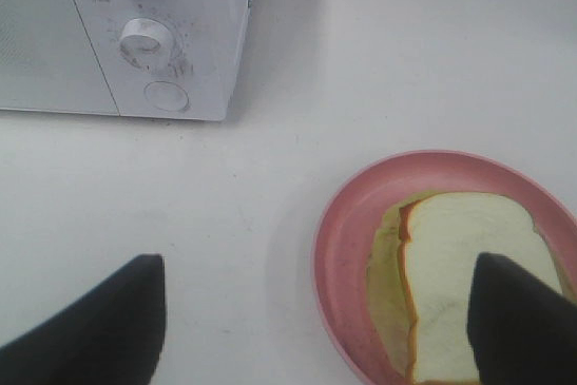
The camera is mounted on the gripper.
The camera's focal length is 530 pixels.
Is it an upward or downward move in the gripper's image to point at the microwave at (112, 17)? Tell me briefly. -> I'd say up.
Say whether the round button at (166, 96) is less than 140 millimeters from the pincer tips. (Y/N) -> N
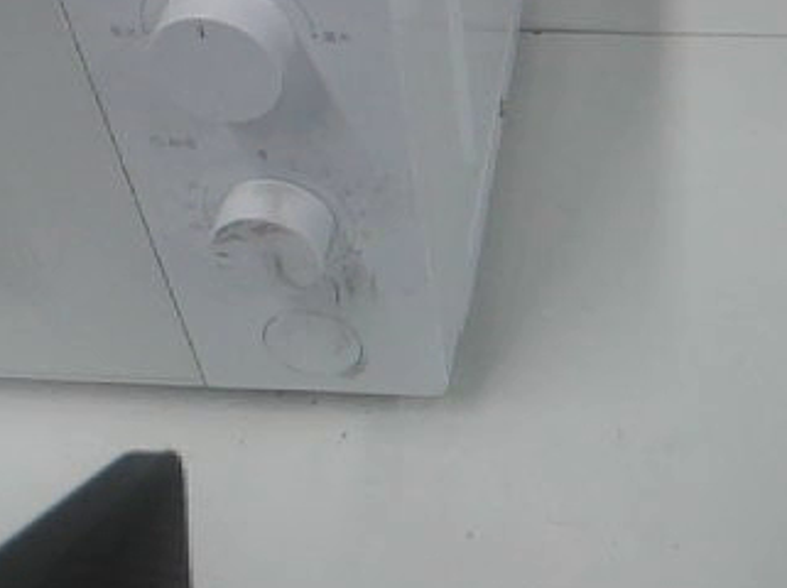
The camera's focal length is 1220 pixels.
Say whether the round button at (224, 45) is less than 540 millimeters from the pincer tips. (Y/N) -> Y
